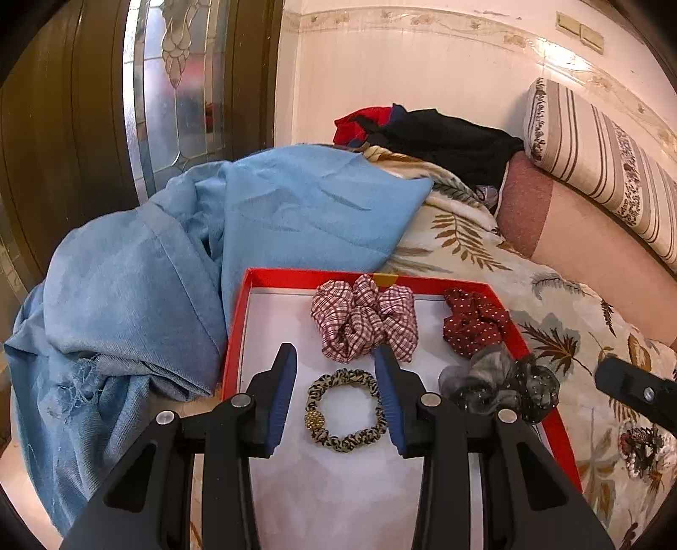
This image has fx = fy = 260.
**Question:** Guess how far the surface at [522, 205] is from the lens.
**Answer:** 43.5 cm

**Question:** Guess how far the surface at [350, 500] is from the lens.
**Answer:** 12.0 cm

**Question:** Guess how far the surface at [214, 308] is from the lens.
**Answer:** 20.3 cm

**Question:** Guess how far the surface at [303, 244] is from the lens.
**Answer:** 29.9 cm

